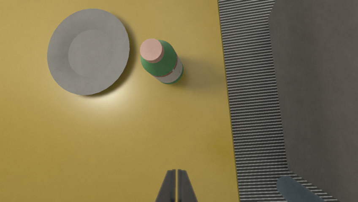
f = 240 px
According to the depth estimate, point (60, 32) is 46 cm from the camera.
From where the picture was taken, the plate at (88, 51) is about 45 cm away.
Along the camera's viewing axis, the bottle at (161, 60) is 33 cm out.
